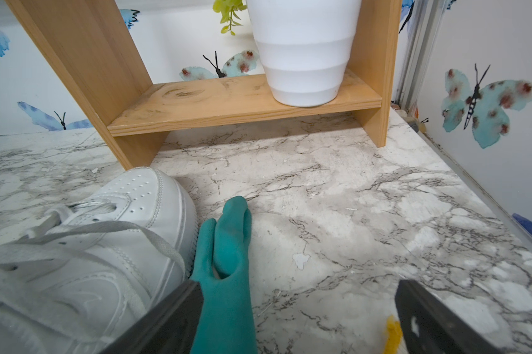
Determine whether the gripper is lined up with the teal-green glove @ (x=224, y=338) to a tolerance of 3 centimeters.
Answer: Nope.
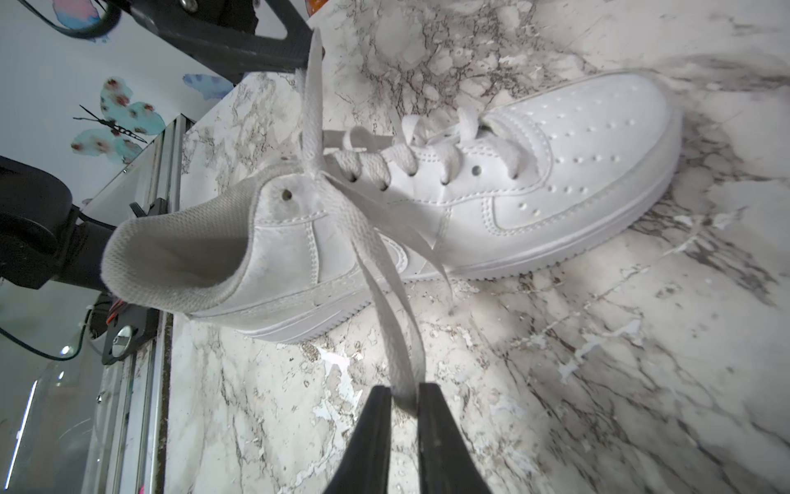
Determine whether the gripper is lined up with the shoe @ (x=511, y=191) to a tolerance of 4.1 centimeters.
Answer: Nope.
